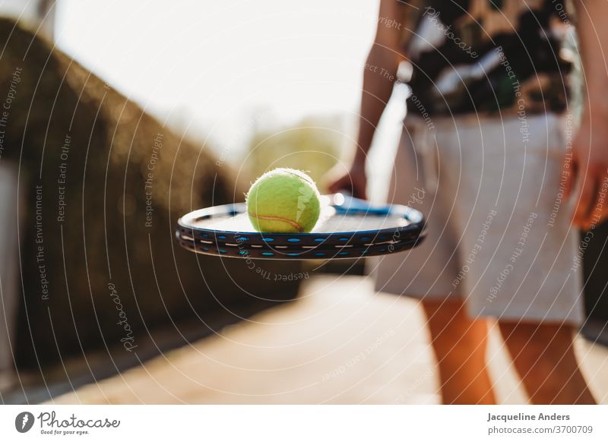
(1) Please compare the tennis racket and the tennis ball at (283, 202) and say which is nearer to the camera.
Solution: The tennis racket.
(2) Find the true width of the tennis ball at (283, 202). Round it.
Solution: 7 cm.
